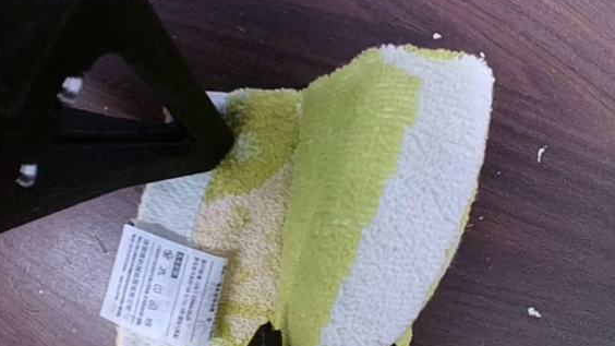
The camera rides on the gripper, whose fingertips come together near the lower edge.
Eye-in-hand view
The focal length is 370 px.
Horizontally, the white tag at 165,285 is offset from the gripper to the left.
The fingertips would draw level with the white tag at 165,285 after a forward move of 0.6in.
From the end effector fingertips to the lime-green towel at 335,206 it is 1.7in.
